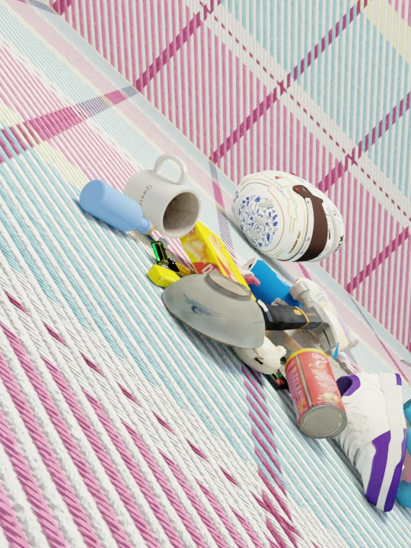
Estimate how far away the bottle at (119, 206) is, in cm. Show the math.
Opposite edges: (82, 189), (151, 230)
Actual size ≈ 11.4 cm
Size in the image = √((151 - 82)² + (230 - 189)²) = 80 px
Focal length ≈ 700 px
Depth = focal length × actual size / size in the image = 700 × 11.4 / 80 = 99.8 cm
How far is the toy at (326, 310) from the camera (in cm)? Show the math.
Opposite edges: (295, 282), (344, 351)
Actual size ≈ 20.1 cm
Size in the image = √((344 - 295)² + (351 - 282)²) = 85 px
Depth = focal length × actual size / size in the image = 700 × 20.1 / 85 = 165.5 cm
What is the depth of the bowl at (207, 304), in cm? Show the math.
Opposite edges: (164, 289), (263, 341)
Actual size ≈ 14.9 cm
Size in the image = √((263 - 164)² + (341 - 289)²) = 112 px
Depth = focal length × actual size / size in the image = 700 × 14.9 / 112 = 93.1 cm
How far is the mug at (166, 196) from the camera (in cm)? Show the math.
Opposite edges: (137, 171), (188, 232)
Actual size ≈ 12.7 cm
Size in the image = √((188 - 137)² + (232 - 171)²) = 80 px
Depth = focal length × actual size / size in the image = 700 × 12.7 / 80 = 111.1 cm
